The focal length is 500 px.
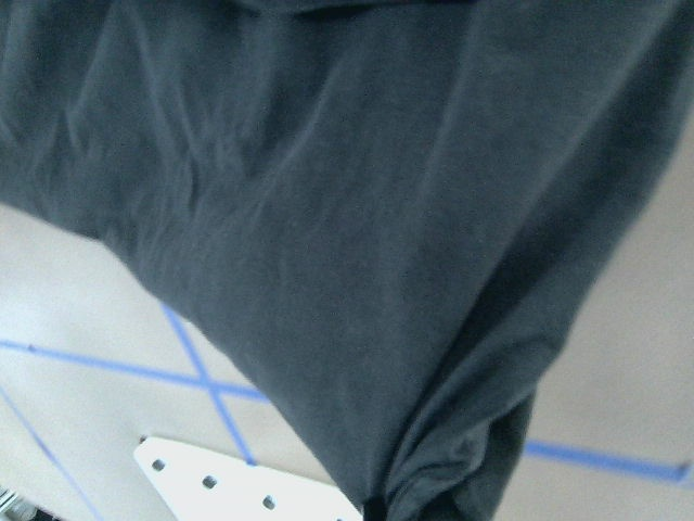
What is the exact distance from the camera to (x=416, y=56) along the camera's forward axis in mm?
177

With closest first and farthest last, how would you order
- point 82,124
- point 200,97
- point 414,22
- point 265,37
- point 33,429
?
point 414,22 → point 265,37 → point 200,97 → point 82,124 → point 33,429

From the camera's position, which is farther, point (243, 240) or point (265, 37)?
point (243, 240)

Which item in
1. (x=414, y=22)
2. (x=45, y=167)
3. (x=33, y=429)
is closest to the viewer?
(x=414, y=22)

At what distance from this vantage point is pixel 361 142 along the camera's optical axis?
0.637 feet

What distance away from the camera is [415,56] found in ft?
0.580

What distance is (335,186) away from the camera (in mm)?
203

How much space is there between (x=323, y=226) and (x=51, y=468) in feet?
2.234

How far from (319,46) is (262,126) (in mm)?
41

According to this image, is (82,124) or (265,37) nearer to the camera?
(265,37)

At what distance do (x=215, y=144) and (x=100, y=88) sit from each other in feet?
0.251

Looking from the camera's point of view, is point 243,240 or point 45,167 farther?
point 45,167

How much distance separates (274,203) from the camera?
0.217 meters

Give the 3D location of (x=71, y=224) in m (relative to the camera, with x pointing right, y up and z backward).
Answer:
(-0.165, 0.021, -0.299)

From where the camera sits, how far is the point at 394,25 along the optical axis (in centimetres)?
17.8

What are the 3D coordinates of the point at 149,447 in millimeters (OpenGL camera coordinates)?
(-190, -180, -479)

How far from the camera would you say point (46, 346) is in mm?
472

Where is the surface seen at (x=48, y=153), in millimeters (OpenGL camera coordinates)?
(-172, 60, -286)

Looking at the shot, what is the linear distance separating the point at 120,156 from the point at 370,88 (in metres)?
0.148

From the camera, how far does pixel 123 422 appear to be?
482 mm

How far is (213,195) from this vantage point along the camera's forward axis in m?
0.238

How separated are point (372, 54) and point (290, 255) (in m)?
0.088

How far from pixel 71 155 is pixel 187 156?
8.5cm
